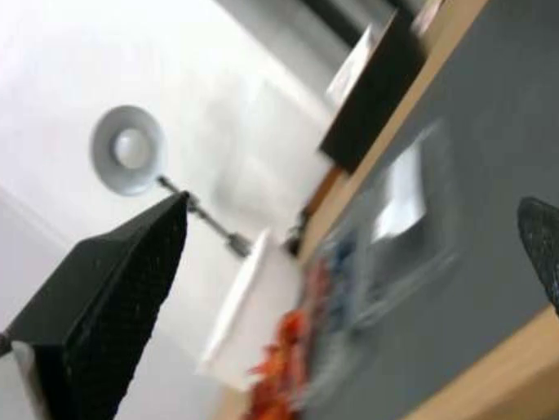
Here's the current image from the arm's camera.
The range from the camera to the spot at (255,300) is 630mm.
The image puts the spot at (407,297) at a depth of 332mm.
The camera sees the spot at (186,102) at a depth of 1012mm.
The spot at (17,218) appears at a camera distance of 1392mm.
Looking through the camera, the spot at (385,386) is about 303mm away.
